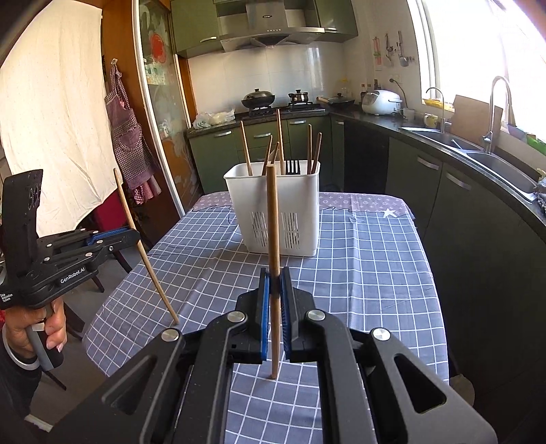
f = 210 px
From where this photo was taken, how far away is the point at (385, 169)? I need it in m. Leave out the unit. 1.037
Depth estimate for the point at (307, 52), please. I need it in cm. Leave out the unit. 166.5
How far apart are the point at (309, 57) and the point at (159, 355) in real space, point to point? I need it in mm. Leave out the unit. 2516
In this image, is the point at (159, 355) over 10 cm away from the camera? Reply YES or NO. NO.
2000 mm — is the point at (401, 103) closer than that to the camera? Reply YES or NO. YES.
